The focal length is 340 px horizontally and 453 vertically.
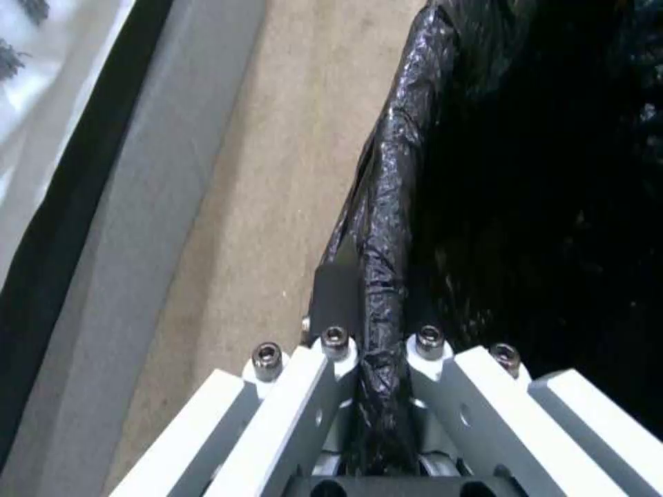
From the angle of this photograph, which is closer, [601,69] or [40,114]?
[601,69]

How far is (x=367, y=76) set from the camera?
0.631 metres

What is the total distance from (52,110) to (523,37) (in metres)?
0.338

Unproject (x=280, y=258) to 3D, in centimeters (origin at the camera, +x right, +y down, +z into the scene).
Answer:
(-8.4, 0.9, 53.0)

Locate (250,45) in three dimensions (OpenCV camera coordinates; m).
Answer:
(-0.177, -0.324, 0.709)

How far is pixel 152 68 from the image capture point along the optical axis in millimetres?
435

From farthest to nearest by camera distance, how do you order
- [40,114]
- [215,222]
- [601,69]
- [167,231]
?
1. [215,222]
2. [167,231]
3. [40,114]
4. [601,69]

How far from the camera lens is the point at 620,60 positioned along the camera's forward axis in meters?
0.162

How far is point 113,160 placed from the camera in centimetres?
37.4

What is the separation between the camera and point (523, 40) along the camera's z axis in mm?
158

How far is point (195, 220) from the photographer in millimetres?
580

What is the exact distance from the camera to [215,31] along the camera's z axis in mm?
575

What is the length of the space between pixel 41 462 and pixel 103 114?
0.918ft

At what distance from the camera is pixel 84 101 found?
1.026 feet

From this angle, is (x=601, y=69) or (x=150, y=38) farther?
(x=150, y=38)

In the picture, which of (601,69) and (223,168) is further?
(223,168)

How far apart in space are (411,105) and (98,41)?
1.089 feet

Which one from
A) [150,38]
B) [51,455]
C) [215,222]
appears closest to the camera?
[51,455]

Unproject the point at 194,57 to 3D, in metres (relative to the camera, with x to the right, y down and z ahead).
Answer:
(-0.217, -0.225, 0.521)

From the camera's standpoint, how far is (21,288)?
27.8 cm

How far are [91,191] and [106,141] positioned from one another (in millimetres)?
43

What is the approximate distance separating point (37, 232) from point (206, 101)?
0.337 meters

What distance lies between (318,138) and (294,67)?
0.158m
